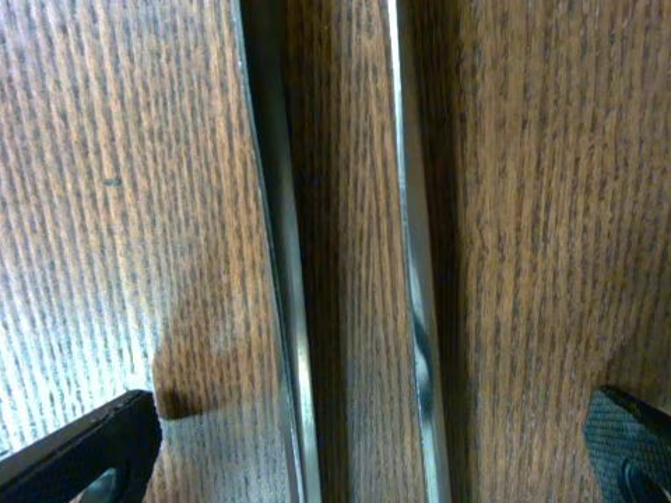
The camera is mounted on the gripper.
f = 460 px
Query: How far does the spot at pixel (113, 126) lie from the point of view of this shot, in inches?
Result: about 3.3 inches
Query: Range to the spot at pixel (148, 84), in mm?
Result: about 82 millimeters
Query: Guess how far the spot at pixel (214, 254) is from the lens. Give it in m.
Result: about 0.091 meters
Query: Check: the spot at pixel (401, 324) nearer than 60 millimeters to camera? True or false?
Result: false
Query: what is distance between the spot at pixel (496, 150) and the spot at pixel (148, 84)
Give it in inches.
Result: about 2.4 inches
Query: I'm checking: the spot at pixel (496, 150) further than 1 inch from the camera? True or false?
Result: true
